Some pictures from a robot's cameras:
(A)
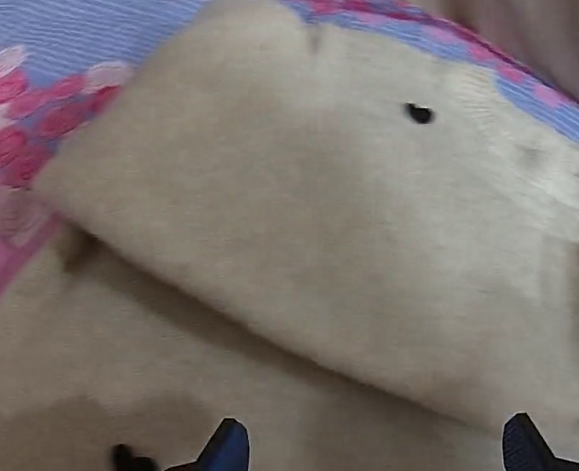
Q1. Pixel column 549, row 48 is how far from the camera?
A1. 35.8 centimetres or so.

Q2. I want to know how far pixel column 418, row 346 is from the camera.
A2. Depth: 16.8 centimetres.

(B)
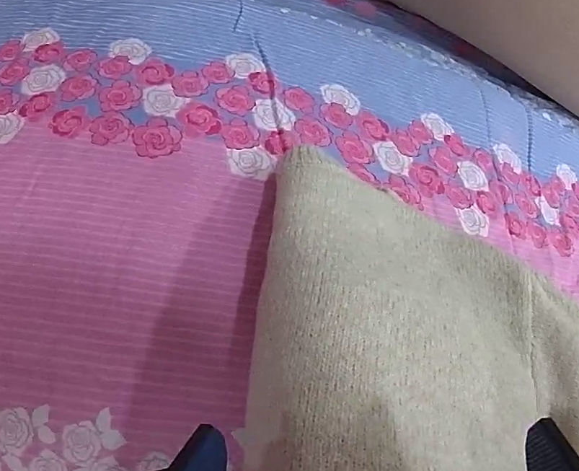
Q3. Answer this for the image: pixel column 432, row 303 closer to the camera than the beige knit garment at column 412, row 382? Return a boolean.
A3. False

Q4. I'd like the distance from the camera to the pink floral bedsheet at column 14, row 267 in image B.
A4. The depth is 21.2 centimetres.

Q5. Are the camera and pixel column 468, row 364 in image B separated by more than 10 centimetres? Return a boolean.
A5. True

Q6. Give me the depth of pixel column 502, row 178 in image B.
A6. Its depth is about 40.4 centimetres.

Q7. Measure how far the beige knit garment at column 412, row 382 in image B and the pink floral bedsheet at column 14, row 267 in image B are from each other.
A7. About 21.8 centimetres.

